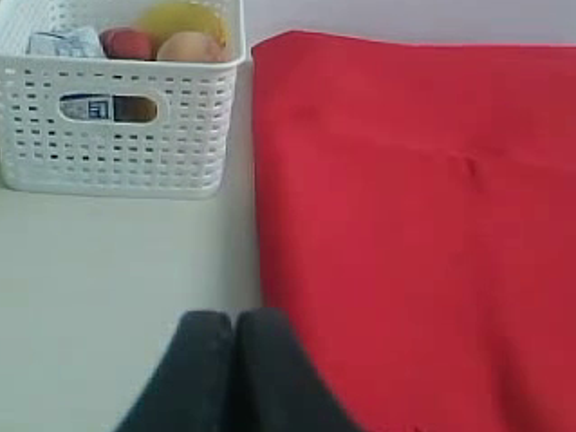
Q: In this picture, how far from the camera is the red cloth at pixel (502,217), in cm?
A: About 50.9cm
Q: Distance between the red cloth at pixel (502,217) and the surface at (333,118) please
(Unit: cm)
A: About 13.0cm
Q: What depth would a depth sensor at the camera report for the surface at (410,109), in cm?
A: About 60.3cm
Q: The surface at (333,118) — depth, in cm?
A: About 57.8cm
Q: Between the surface at (165,248) and the surface at (320,261), how far is it, in cm?
A: About 8.4cm
Q: From the viewpoint of this shot, is the surface at (345,56) under 40cm away?
A: No
